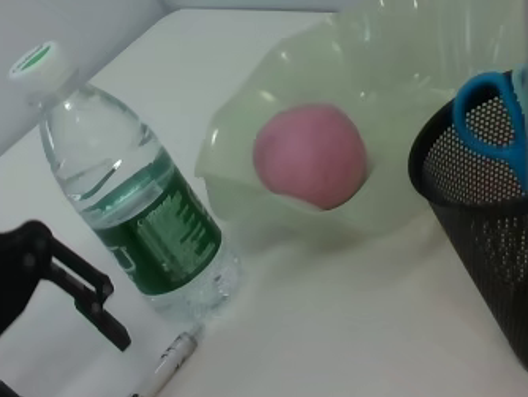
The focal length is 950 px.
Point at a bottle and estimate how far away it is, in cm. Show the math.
Position in the image: (114, 173)
Endpoints: (26, 53), (217, 308)
Span in the image = sqrt((217 - 26)**2 + (308 - 53)**2) = 319 px
Physical span ~ 18.0 cm
Distance = focal length * physical span / span in the image = 950 * 18.0 / 319 = 53.6 cm
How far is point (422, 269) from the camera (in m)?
0.483
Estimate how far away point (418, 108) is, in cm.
59.0
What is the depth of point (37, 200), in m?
0.809
